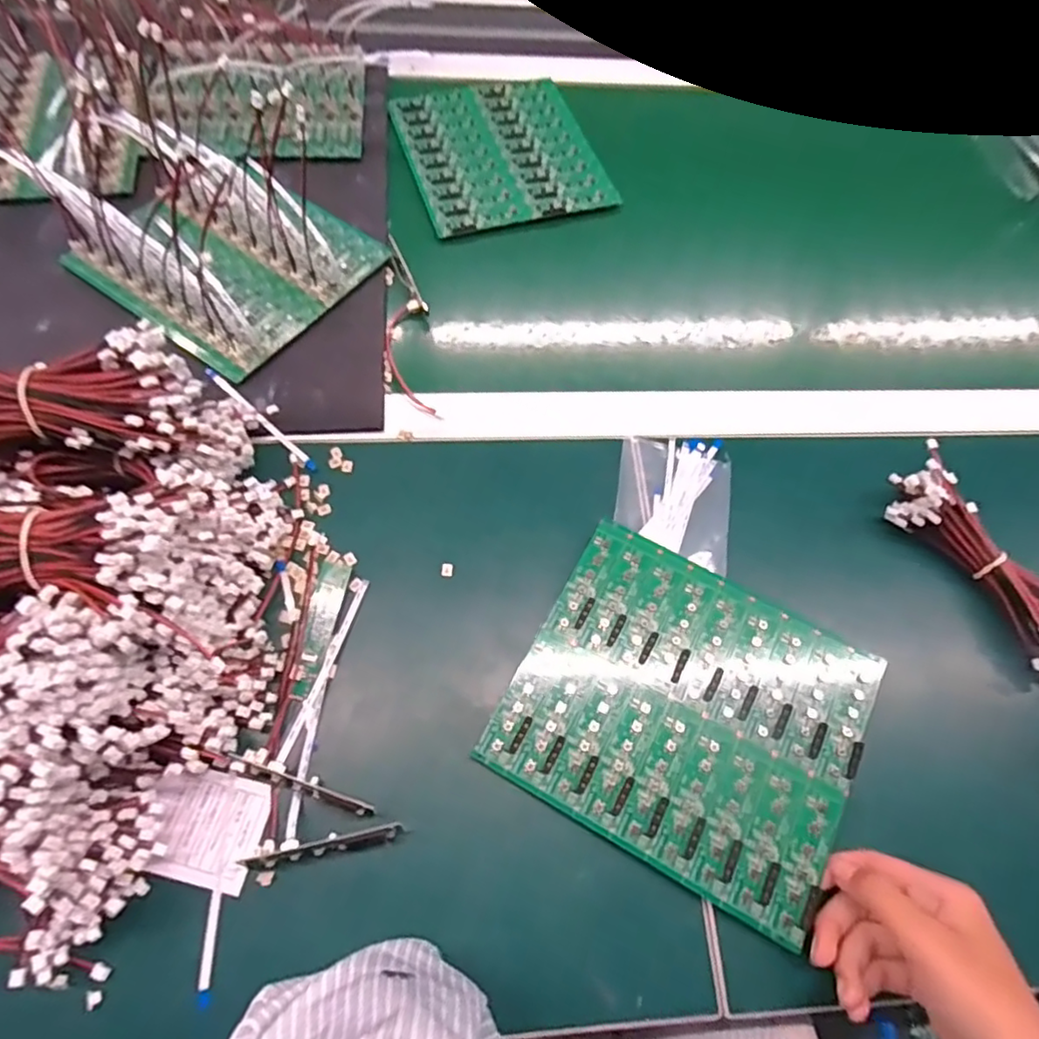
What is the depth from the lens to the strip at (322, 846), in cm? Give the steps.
Edge pixels: (243, 865), (405, 829)
Physical size across the line of sight ≈ 8.9 cm
Apparent size = √((405 - 243)² + (865 - 829)²) = 166 px
Focal length ≈ 610 px
Distance = focal length × physical size / apparent size = 610 × 8.9 / 166 = 32.7 cm
